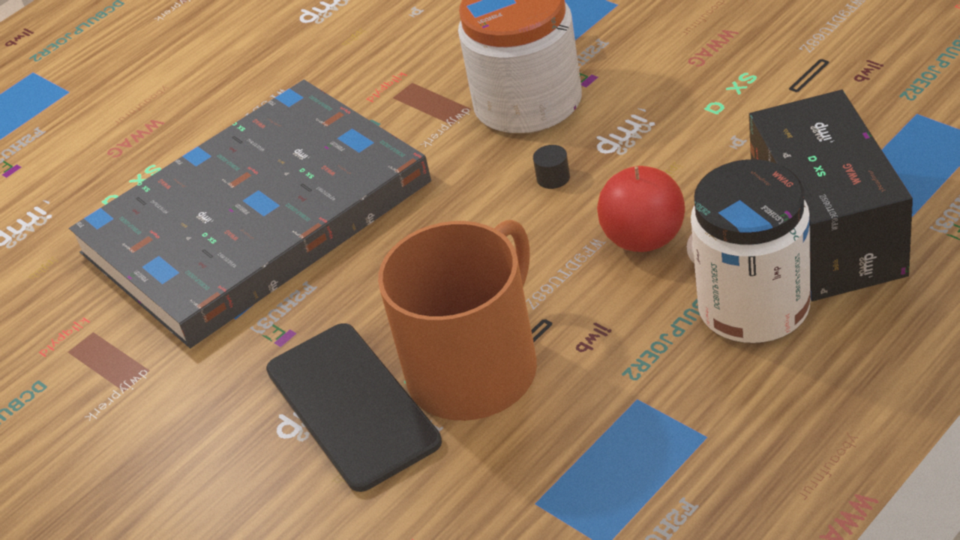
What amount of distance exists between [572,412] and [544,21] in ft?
1.047

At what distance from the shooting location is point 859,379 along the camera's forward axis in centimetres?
101.2

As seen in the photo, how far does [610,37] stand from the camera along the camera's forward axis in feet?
4.331

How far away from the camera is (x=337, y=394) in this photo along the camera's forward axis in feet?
3.484

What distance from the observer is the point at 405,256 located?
1036mm

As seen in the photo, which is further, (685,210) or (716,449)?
(685,210)

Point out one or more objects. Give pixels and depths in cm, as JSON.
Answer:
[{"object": "jar", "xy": [751, 250], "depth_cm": 98.5}]

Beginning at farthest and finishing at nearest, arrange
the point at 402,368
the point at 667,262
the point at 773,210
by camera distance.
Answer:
the point at 667,262 > the point at 402,368 > the point at 773,210

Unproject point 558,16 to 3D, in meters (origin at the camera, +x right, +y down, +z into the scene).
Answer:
(0.060, -0.193, 1.189)

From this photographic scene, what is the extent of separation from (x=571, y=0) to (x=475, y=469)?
520 millimetres

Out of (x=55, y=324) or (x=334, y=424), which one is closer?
(x=334, y=424)

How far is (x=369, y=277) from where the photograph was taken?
115.2 centimetres

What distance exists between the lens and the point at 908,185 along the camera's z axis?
3.721 feet

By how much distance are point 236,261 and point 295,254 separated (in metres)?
0.043

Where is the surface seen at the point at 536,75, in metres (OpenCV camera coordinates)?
(0.043, -0.149, 1.200)

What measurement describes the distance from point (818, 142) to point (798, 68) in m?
0.195

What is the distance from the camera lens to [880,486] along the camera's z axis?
3.113ft

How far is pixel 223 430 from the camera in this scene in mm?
1065
